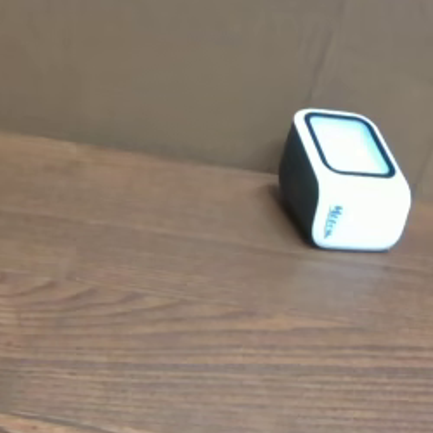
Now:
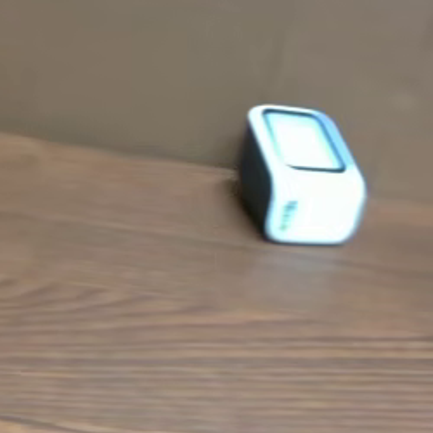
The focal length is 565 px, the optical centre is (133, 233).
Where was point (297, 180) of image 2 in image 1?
[342, 186]
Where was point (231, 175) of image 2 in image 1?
[273, 180]
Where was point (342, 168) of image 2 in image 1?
[388, 173]
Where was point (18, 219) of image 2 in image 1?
[61, 223]
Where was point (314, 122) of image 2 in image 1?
[359, 125]
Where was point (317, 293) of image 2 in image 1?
[364, 300]
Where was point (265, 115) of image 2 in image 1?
[308, 119]
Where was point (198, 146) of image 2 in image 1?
[240, 150]
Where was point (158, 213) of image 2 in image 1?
[200, 218]
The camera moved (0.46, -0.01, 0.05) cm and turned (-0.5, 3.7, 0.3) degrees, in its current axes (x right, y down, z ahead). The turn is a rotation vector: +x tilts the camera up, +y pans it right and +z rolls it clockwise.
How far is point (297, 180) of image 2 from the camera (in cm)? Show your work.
Match in image 1: (342, 186)
Lens distortion: small
With the camera's turn undone = (342, 186) rotated by (0.5, -3.7, -0.3) degrees = (301, 181)
Disparity in x = 301 - 297 = 4 px, too small to triangulate
Depth ≈ 48.4 cm
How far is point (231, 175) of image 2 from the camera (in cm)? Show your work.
Match in image 1: (273, 180)
Lens distortion: small
With the camera's turn undone = (273, 180) rotated by (0.5, -3.7, -0.3) degrees = (235, 175)
Disparity in x = 235 - 231 = 4 px, too small to triangulate
Depth ≈ 62.0 cm
